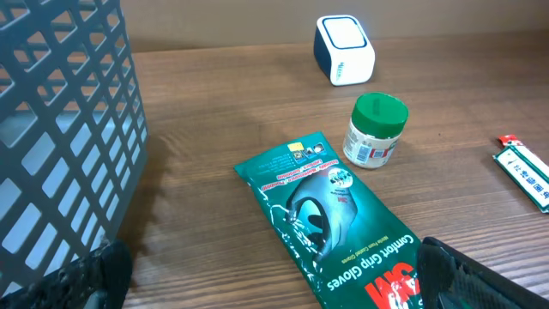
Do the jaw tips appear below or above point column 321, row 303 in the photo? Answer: above
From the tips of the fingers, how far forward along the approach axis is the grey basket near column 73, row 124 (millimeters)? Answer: 112
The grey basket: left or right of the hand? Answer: left
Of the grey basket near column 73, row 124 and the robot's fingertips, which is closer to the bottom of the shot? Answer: the robot's fingertips
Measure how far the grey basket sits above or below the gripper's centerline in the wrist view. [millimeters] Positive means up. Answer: 7
